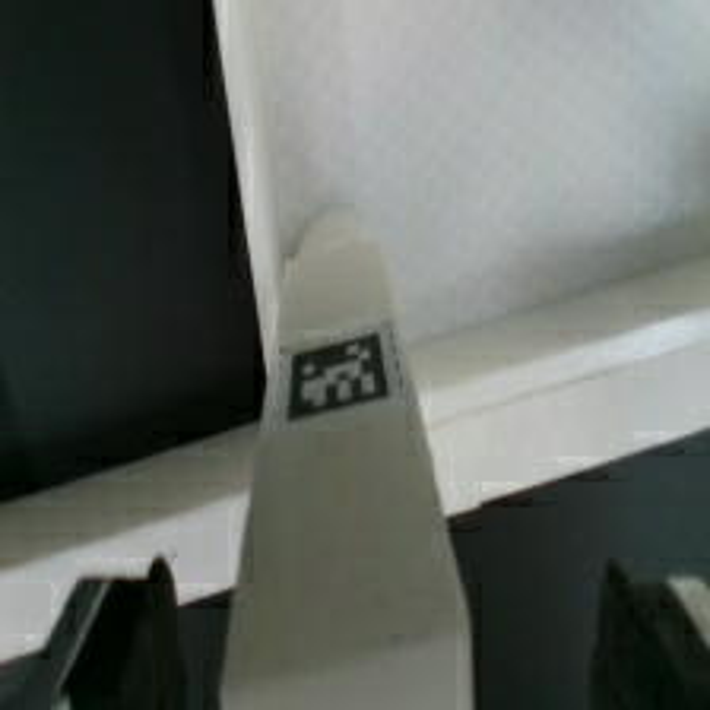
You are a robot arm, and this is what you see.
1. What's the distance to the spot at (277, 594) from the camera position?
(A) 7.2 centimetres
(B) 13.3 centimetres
A
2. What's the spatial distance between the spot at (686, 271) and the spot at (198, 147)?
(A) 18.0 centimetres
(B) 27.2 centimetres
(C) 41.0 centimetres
A
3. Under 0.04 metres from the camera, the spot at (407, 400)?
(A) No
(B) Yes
A
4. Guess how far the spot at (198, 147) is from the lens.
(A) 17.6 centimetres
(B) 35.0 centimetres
A
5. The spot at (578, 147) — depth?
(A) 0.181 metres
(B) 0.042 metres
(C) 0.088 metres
A
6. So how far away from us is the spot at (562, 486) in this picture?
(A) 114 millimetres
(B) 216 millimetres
B
